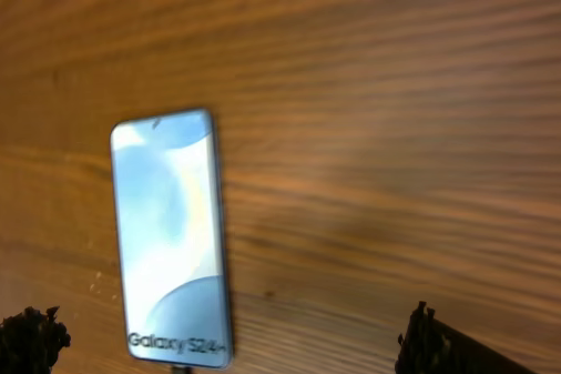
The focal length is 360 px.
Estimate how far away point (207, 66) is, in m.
0.224
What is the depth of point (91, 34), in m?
0.256
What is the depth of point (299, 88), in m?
0.205
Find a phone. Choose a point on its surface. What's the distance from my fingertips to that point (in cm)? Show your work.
Where the fingertips would meet: pixel (231, 330), depth ≈ 9.5 cm
Phone: pixel (164, 157), depth ≈ 22.6 cm
Ahead = object depth - fingertip depth = 22.6 - 9.5 = 13.1 cm
Right of the fingertips ≈ -4.2 cm
Down from the fingertips ≈ -6.1 cm
Total distance = √(ahead² + right² + down²) = √(13.1² + (-4.2)² + (-6.1)²) = 15.0 cm
